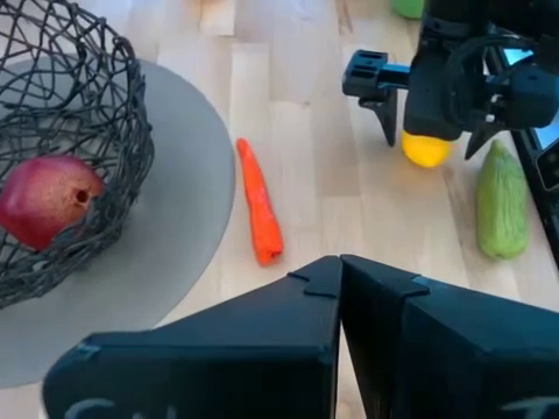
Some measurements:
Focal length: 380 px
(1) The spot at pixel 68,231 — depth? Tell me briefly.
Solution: About 268 mm.
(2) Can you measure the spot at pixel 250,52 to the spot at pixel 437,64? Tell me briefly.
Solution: Approximately 272 mm.
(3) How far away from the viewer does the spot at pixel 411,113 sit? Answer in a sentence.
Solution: The spot at pixel 411,113 sits about 296 mm away.
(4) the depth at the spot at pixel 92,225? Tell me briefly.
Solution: Somewhere near 283 mm.
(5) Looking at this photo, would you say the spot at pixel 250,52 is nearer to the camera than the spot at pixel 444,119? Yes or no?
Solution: No.
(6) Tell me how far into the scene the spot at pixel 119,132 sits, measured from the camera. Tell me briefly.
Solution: Somewhere near 428 mm.
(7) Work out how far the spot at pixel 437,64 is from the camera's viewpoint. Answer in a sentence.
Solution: The depth is 299 mm.
